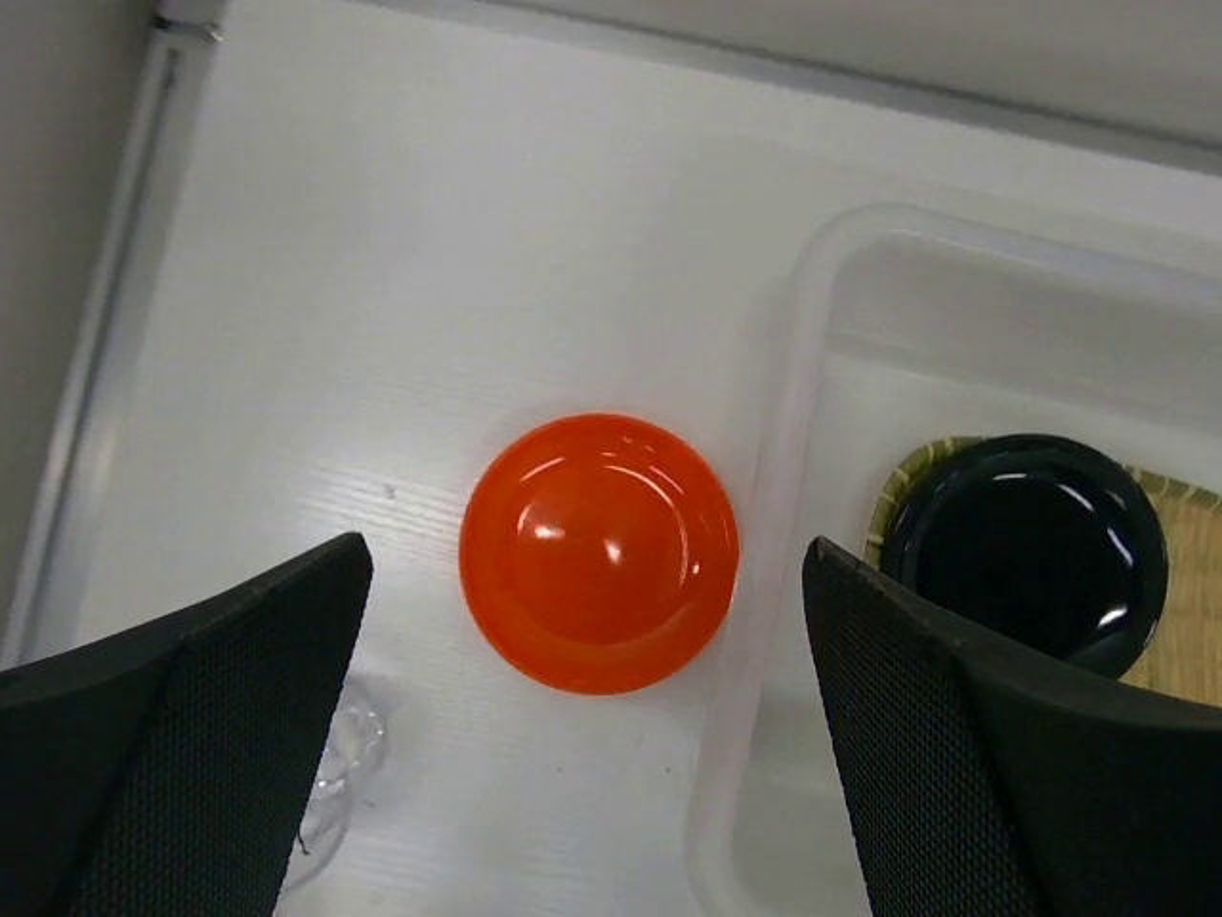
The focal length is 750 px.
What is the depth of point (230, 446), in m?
0.42
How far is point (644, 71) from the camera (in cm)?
44.8
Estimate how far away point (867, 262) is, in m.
0.32
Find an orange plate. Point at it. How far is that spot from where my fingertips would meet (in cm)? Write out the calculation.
Where the fingertips would meet: pixel (580, 549), depth: about 14.9 cm
Orange plate: pixel (598, 551), depth: about 41.8 cm
Ahead = object depth - fingertip depth = 41.8 - 14.9 = 26.9 cm
Right of the fingertips: about -0.1 cm
Down from the fingertips: about 3.1 cm
Straight-line distance = sqrt(ahead^2 + right^2 + down^2) = sqrt(26.9^2 + (-0.1)^2 + 3.1^2) = 27.1 cm
